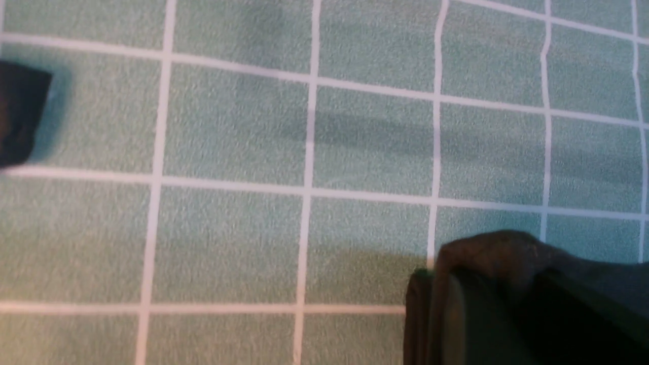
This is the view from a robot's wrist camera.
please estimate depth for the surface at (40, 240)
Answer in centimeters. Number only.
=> 13.1
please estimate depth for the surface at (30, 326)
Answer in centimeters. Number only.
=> 12.8
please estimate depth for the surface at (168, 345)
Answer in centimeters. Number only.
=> 13.8
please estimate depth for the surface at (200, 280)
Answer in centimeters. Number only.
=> 14.3
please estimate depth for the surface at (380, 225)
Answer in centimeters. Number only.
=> 16.1
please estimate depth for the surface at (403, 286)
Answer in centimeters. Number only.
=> 16.1
